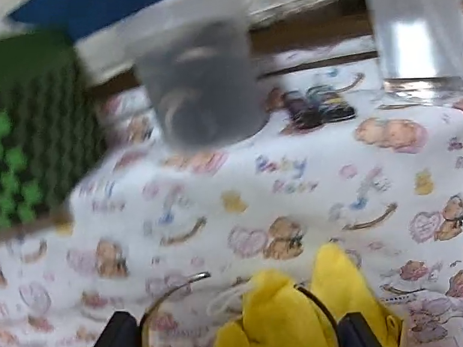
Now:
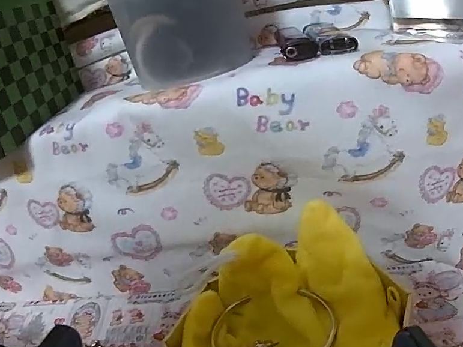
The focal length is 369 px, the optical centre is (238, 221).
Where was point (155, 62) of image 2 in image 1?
[185, 132]
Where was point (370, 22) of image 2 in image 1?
[365, 82]
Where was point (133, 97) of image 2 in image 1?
[165, 162]
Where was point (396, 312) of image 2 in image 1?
[395, 336]
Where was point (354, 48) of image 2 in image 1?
[352, 116]
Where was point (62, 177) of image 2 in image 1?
[100, 231]
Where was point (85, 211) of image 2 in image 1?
[122, 261]
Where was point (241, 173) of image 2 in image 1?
[260, 227]
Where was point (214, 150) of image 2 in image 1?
[237, 208]
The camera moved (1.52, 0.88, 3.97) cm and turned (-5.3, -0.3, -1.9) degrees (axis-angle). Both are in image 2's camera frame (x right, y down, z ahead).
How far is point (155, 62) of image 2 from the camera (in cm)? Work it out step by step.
Same point in image 1: (185, 132)
Lens distortion: too large to triangulate
Depth ≈ 20.1 cm
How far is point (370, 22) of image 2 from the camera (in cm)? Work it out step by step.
Same point in image 1: (365, 82)
Lens distortion: too large to triangulate
Depth ≈ 24.2 cm
